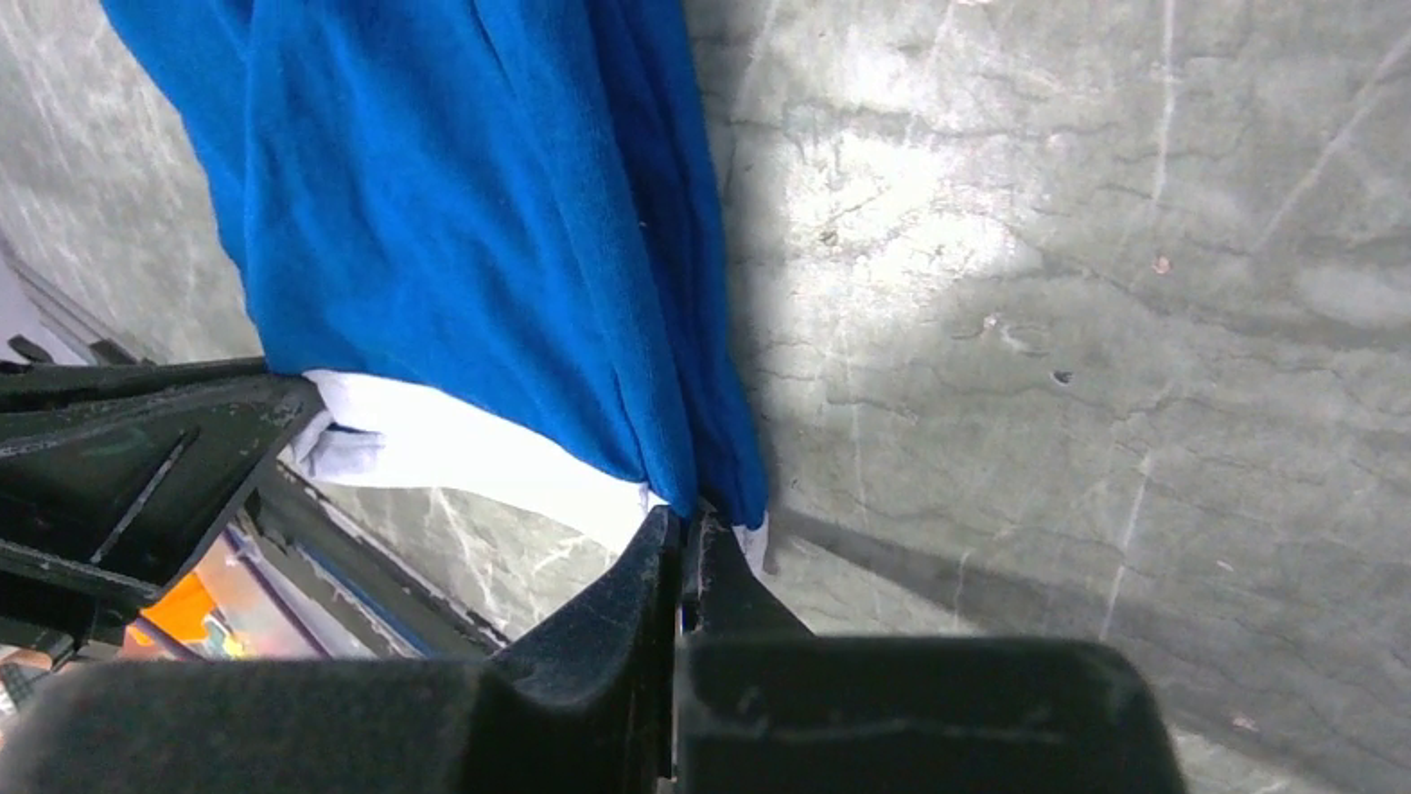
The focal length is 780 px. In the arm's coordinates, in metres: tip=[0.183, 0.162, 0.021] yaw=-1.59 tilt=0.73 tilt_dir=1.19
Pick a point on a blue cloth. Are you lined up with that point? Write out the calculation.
Blue cloth: pixel (449, 144)
Where the gripper would land if lowered vertically: (736, 492)
Gap right in the image ≈ -0.059 m
Gap up in the image ≈ 0.061 m
Image right, in the arm's axes = (cos(yaw), sin(yaw)) = (cos(-1.59), sin(-1.59)) = (-0.019, -1.000)
Image up, in the arm's axes = (-sin(yaw), cos(yaw)) = (1.000, -0.019)
Move = gap right · image right + gap up · image up = -0.059 · (-0.019, -1.000) + 0.061 · (1.000, -0.019) = (0.062, 0.058) m
New position = tip + move = (0.183, 0.162) + (0.062, 0.058) = (0.245, 0.220) m
Distance to move = √(0.062² + 0.058²) = 0.085 m
Lined up (within 0.02 m)? 0.085 ≥ 0.02, so no
